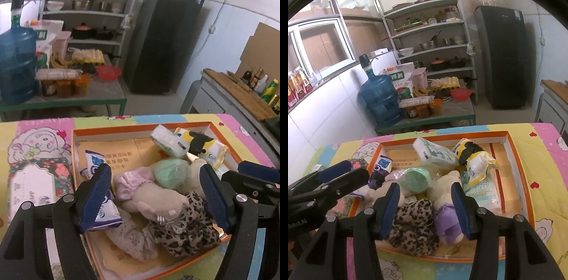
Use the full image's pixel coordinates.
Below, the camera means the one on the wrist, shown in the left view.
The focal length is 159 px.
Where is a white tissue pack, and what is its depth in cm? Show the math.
Location: (169, 142)
Edges: (152, 131), (186, 154)
Size in pixels = √((186 - 152)² + (154 - 131)²) = 41 px
Real size ≈ 5.9 cm
Distance from the camera = focal length × real size / size in pixels = 159 × 5.9 / 41 = 22.9 cm
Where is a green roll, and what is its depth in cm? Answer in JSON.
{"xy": [171, 172], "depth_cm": 18.6}
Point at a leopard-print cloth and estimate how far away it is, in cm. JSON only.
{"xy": [185, 234], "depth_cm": 14.4}
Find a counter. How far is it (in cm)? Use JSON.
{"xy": [239, 95], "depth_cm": 93.6}
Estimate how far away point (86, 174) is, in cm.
20.2
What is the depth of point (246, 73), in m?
1.26
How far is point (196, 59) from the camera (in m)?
1.90
